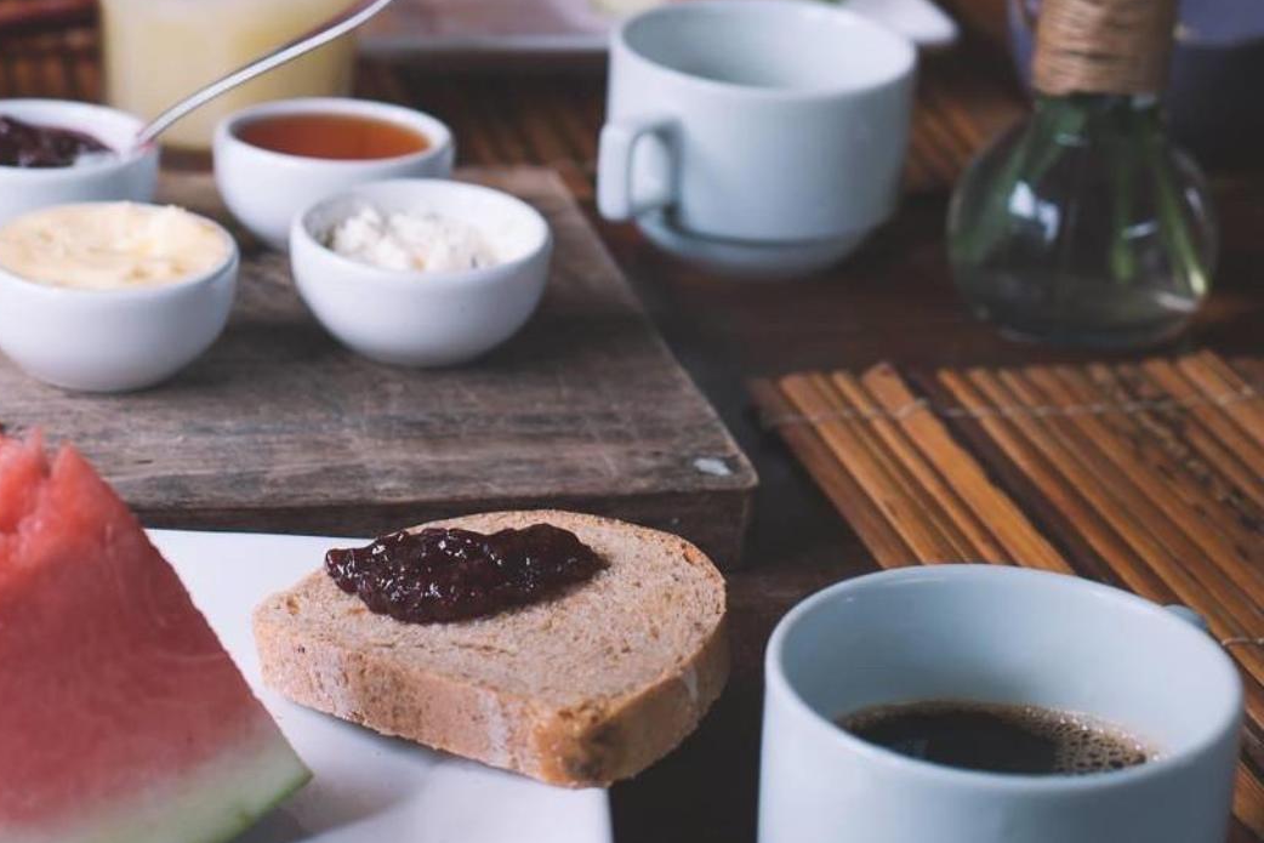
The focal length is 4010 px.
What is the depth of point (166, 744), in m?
0.735
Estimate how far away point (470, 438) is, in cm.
89.2
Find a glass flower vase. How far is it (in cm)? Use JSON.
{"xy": [1092, 165], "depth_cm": 96.8}
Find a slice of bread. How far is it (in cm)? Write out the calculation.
Pixel: (524, 661)
Opposite edges: (263, 671), (724, 651)
Span in the image = √((724 - 263)² + (671 - 651)²) = 461 px
Real span ≈ 8.9 cm
Distance from the camera = focal length · real span / span in the image = 4010 · 8.9 / 461 = 77.4 cm
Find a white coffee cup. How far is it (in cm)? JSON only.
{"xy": [995, 838], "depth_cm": 68.7}
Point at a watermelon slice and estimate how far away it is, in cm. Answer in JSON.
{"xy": [30, 712], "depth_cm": 73.6}
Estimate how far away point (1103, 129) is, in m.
0.969
